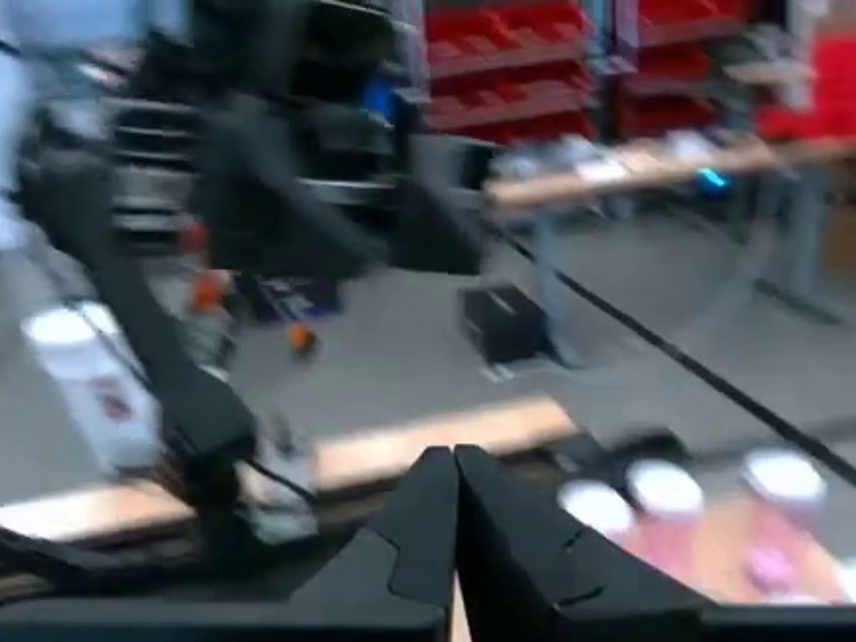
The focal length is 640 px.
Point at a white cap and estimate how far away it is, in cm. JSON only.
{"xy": [664, 486], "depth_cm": 29.0}
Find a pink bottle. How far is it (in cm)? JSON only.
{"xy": [783, 478], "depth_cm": 28.4}
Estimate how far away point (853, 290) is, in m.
2.941
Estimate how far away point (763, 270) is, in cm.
323.6
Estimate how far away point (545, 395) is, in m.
2.505
